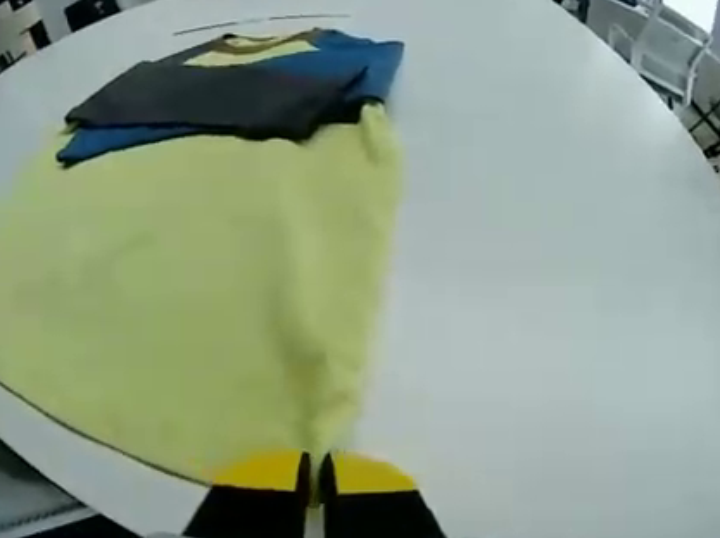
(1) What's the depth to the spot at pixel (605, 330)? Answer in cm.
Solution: 14 cm
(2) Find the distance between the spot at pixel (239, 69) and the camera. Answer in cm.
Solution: 29 cm
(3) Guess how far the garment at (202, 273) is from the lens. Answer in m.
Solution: 0.16 m
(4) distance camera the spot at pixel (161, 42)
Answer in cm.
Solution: 44 cm
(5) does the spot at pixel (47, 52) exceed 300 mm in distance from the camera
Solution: yep
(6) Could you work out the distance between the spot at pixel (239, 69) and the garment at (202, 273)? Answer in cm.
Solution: 24 cm
